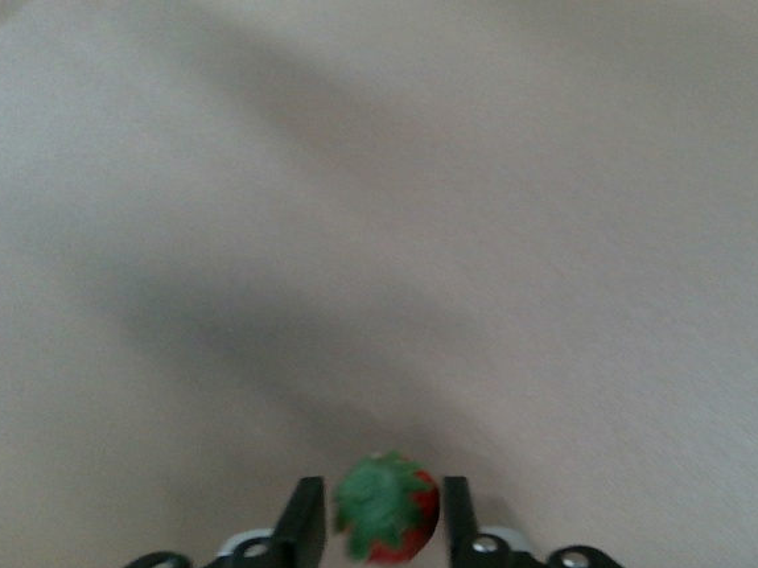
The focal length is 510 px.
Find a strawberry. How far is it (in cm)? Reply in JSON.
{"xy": [388, 496], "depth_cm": 14.0}
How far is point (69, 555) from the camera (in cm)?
19.7
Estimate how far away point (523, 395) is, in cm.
17.9
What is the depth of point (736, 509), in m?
0.163
